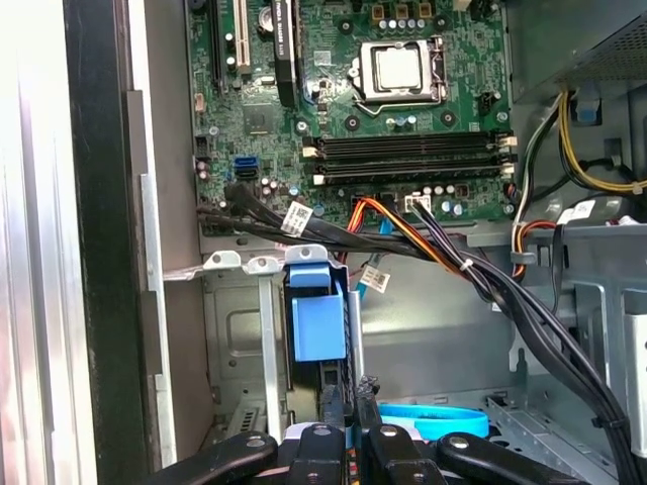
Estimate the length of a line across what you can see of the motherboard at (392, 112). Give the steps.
Physical size ~ 24.4 cm
Opposite edges: (193, 112), (509, 112)
Apparent size = 509 - 193 = 316 px
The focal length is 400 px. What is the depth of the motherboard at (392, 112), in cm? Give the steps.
Depth = focal length * physical size / apparent size = 400 * 24.4 / 316 = 30.9 cm
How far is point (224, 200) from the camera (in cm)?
29.9
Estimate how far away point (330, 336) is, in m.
0.165
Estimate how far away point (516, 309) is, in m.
0.231
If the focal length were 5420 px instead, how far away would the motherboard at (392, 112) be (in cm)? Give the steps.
Depth = focal length * physical size / apparent size = 5420 * 24.4 / 316 = 418.5 cm
